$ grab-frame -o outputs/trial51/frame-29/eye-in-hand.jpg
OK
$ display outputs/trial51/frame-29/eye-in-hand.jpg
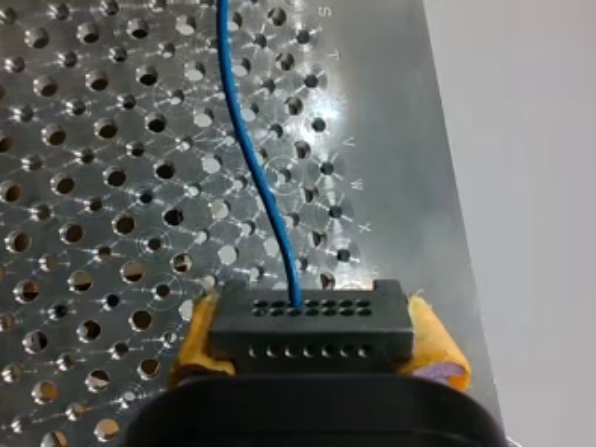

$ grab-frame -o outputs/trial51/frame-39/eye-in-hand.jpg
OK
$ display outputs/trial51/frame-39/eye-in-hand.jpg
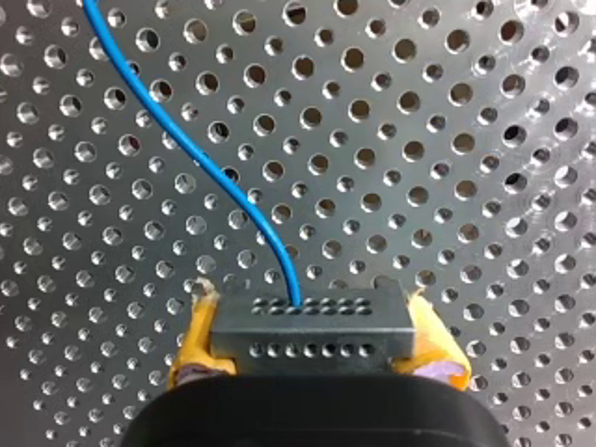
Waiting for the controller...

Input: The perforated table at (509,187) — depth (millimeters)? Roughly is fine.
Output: Around 240 mm
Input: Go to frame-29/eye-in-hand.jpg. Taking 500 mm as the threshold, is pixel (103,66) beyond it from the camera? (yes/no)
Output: No
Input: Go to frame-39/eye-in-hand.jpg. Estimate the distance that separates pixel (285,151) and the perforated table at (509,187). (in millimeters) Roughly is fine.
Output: Around 97 mm
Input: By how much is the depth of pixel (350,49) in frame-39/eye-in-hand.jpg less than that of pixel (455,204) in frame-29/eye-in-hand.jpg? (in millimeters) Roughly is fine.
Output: 39 mm
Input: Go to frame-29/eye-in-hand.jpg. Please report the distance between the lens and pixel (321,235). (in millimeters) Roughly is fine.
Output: Around 250 mm
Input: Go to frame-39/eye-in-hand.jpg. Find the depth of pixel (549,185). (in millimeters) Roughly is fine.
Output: Around 236 mm
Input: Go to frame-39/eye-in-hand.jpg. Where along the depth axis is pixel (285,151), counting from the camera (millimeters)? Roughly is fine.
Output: Around 240 mm
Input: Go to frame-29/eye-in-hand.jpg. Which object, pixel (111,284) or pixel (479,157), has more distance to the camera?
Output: Pixel (479,157)
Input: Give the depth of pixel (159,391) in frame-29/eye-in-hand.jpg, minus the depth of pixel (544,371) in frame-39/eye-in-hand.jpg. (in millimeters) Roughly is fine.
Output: -40 mm
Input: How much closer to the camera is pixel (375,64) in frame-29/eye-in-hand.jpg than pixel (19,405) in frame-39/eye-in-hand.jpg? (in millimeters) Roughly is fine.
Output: 43 mm
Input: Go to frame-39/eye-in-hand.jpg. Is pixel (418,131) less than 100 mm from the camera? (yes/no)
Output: No
